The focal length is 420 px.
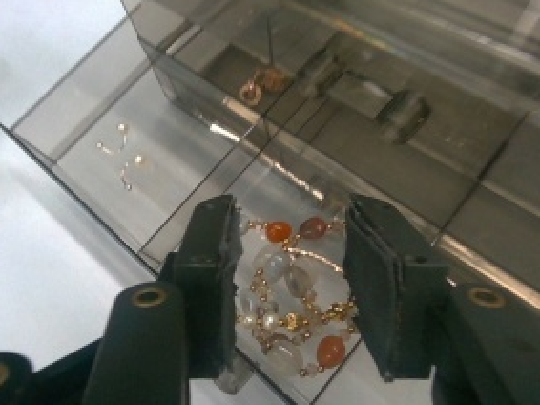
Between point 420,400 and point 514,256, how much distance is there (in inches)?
2.72

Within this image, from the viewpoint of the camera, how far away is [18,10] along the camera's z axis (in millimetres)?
281

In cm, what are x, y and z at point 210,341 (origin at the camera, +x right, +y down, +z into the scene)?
(-1.1, 2.5, 7.6)

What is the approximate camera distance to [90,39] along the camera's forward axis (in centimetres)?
25.9

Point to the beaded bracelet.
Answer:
(287, 287)

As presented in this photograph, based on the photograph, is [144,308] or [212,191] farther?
[212,191]

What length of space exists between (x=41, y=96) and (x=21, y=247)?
9.7 centimetres

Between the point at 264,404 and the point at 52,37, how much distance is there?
254mm

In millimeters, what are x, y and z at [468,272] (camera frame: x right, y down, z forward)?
(80, 28, 170)

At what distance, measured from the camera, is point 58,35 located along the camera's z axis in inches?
10.40

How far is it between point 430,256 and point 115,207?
0.548 feet

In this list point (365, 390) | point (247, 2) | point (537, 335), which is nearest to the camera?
point (537, 335)

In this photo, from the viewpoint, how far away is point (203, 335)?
76mm

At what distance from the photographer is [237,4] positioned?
12.4cm

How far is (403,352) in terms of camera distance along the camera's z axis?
7.7cm

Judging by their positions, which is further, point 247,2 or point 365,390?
point 365,390

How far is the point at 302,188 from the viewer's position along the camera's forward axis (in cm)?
19.7

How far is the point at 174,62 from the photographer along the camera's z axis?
19.6 centimetres
